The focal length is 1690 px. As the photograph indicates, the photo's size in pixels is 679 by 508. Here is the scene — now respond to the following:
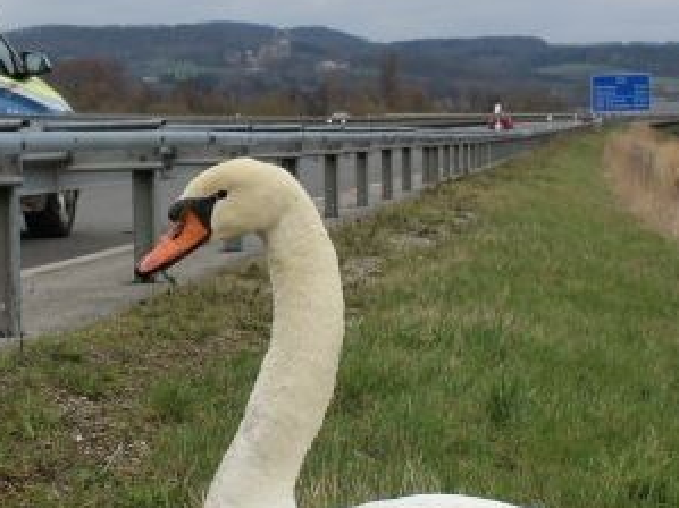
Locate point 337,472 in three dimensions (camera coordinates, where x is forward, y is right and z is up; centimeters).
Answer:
(507, -1, -66)

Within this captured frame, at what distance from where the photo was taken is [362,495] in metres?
4.73

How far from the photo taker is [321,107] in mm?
78720

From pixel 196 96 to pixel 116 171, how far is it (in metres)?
51.7

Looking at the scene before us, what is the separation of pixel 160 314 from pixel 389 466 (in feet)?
9.63

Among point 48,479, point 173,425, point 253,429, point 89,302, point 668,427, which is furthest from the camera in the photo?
point 89,302

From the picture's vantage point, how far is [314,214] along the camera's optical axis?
150 inches

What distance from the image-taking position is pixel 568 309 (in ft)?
34.1

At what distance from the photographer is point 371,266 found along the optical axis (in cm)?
1142

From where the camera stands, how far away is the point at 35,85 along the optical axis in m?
13.3

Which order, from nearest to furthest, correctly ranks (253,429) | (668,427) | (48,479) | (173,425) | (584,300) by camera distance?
1. (253,429)
2. (48,479)
3. (173,425)
4. (668,427)
5. (584,300)

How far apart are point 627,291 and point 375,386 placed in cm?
637

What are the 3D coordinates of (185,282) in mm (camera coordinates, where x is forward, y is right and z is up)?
(9714, -889, -164)

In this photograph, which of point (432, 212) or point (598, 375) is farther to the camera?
point (432, 212)

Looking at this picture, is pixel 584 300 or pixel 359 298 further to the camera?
pixel 584 300

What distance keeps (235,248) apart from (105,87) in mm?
35794

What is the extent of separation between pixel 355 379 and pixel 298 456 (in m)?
2.99

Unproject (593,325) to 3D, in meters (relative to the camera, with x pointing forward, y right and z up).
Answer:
(9.92, 1.49, -0.42)

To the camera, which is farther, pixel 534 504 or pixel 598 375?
pixel 598 375

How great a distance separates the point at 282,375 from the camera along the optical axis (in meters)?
3.74

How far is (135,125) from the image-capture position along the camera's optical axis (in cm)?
1211

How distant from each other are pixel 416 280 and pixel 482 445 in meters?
4.52

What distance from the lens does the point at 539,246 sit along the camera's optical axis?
48.4 feet
